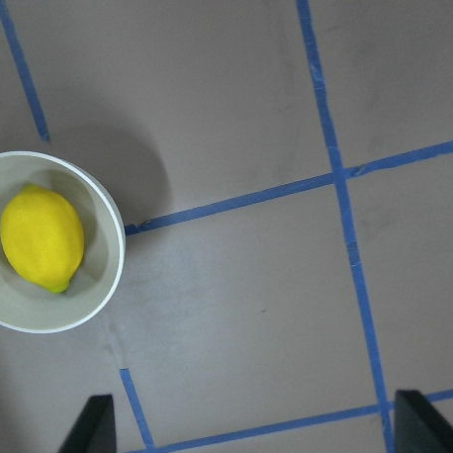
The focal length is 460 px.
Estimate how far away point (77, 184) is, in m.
0.42
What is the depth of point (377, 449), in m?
0.47
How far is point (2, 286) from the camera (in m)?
0.41
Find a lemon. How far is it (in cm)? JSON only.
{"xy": [41, 225], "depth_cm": 37.4}
